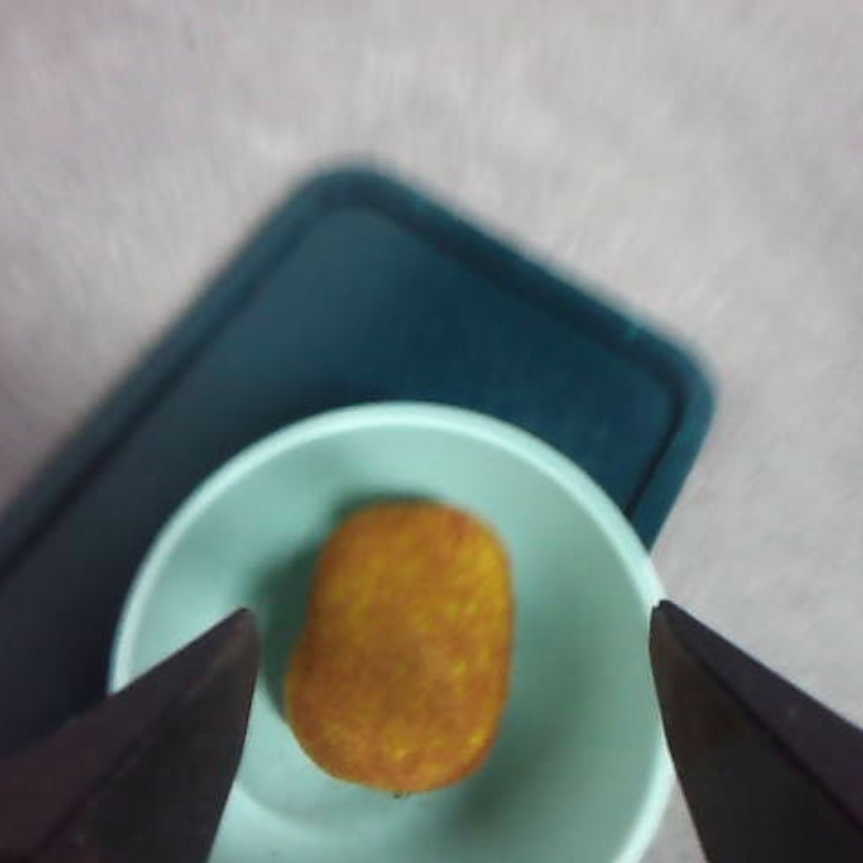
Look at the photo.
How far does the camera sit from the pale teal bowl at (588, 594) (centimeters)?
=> 21.1 cm.
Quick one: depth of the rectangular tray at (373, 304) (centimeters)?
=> 27.9 cm.
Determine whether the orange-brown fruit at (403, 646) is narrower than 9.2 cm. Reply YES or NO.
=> YES.
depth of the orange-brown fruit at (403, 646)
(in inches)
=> 7.5 in.
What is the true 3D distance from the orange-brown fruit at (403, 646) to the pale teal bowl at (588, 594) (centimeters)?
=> 5.2 cm.
